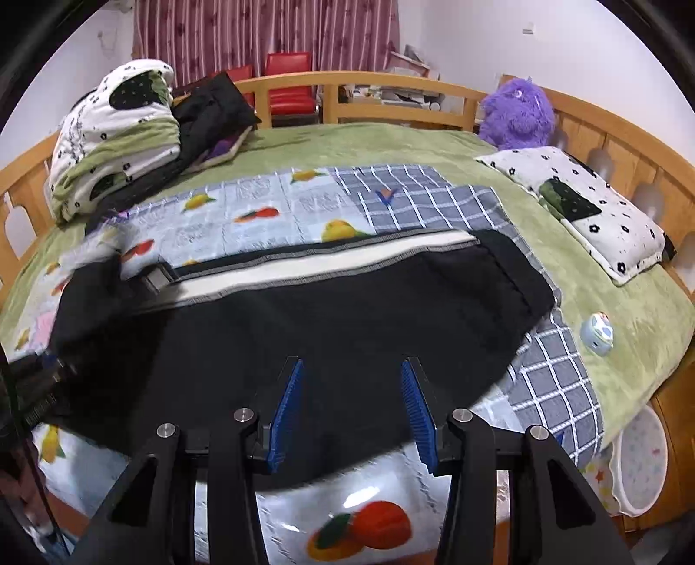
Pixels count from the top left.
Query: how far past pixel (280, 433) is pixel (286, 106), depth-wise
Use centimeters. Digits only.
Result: 133.2
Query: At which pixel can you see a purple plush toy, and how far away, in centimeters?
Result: (517, 113), 71.4 centimetres
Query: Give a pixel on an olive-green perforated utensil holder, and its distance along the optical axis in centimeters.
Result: Olive-green perforated utensil holder not found.
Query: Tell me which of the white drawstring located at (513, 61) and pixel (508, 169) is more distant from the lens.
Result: Not in frame.
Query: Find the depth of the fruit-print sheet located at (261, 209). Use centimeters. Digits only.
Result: 45.2
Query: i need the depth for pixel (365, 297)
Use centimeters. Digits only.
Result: 28.8
